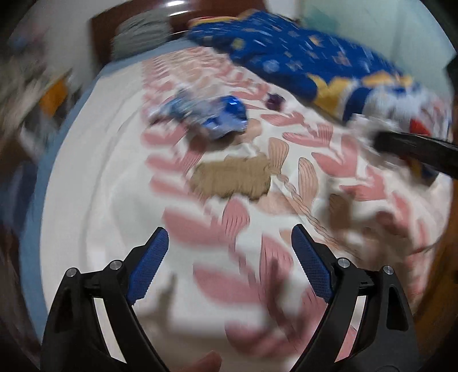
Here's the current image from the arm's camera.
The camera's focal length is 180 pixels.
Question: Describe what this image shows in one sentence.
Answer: A black two-fingered gripper reaches over a table with a pale patterned cover, where a few crumpled wrappers or scraps are lying, with a blurred room around it.

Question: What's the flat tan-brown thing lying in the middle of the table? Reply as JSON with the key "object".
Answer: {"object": "flat brown piece, looks like paper or a wrapper"}

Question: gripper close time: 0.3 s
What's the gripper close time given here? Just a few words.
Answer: 0.3 s

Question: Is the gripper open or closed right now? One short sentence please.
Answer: The gripper is open.

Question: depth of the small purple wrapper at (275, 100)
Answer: The range from the camera to the small purple wrapper at (275, 100) is 13.9in.

